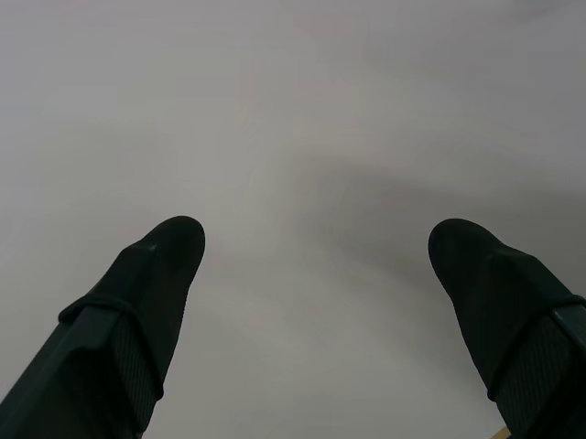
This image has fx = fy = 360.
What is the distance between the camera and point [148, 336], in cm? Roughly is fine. ~7 cm
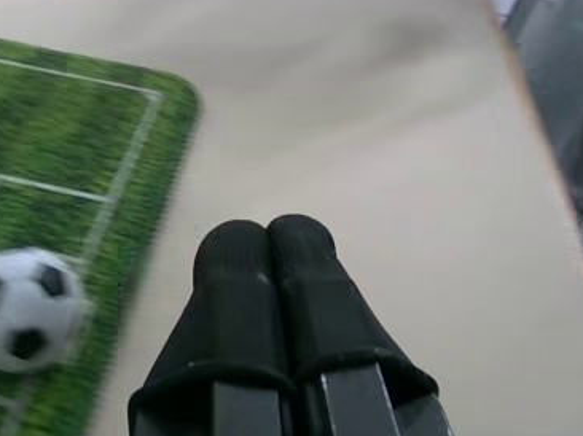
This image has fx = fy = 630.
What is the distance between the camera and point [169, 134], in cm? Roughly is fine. ~18 cm
